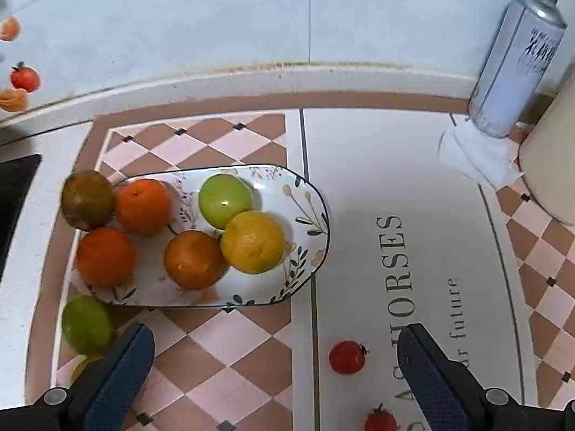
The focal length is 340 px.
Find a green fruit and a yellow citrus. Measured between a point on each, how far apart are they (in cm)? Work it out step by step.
Green fruit: at (223, 196), depth ≈ 31.6 cm
Yellow citrus: at (250, 242), depth ≈ 28.8 cm
Offset across the image ≈ 5.1 cm
Depth offset = 31.6 − 28.8 = 2.8 cm
Distance = √(offset across the image² + depth offset²) = √(5.1² + 2.8²) = 5.8 cm
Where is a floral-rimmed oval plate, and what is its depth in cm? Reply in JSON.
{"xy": [281, 193], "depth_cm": 36.1}
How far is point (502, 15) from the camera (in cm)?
30.0
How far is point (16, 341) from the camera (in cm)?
31.0
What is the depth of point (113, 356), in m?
0.087
